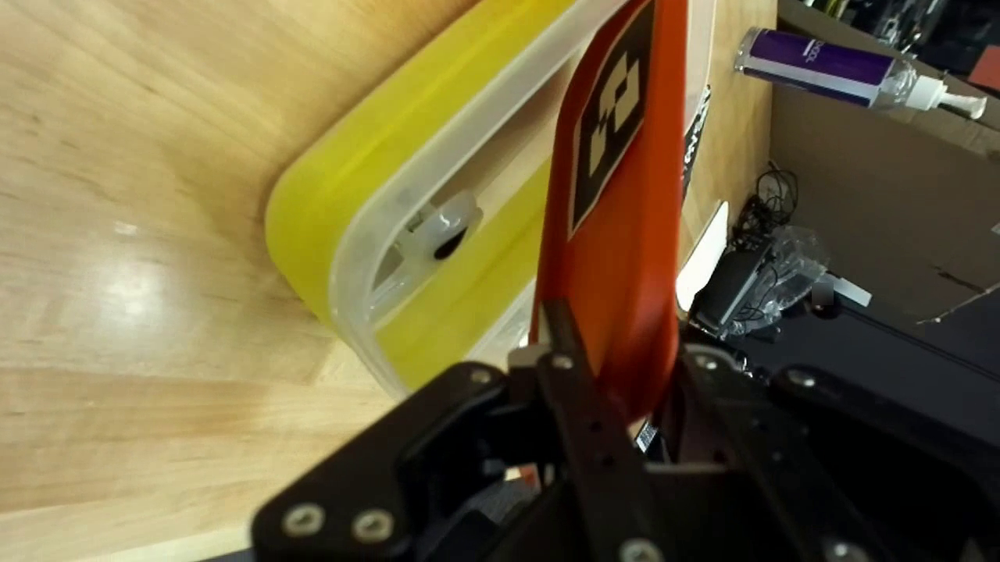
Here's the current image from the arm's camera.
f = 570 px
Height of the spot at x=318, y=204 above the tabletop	3.6 centimetres
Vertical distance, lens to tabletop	18.4 centimetres
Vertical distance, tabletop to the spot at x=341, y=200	4.4 centimetres
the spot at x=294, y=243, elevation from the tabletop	2.8 centimetres
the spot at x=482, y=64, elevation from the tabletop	4.8 centimetres
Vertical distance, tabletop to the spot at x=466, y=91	5.3 centimetres
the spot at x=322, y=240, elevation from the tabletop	4.3 centimetres
